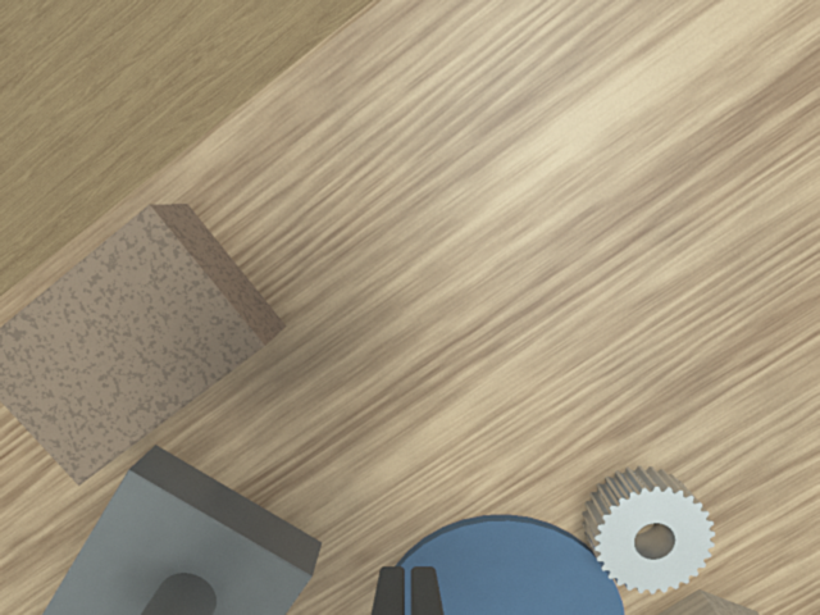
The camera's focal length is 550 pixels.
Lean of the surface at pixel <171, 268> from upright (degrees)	90
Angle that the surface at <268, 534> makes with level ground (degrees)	90
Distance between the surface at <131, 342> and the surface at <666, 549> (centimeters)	17
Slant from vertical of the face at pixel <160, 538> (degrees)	90
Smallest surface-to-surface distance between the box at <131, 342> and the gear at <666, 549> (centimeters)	11
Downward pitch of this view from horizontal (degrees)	79
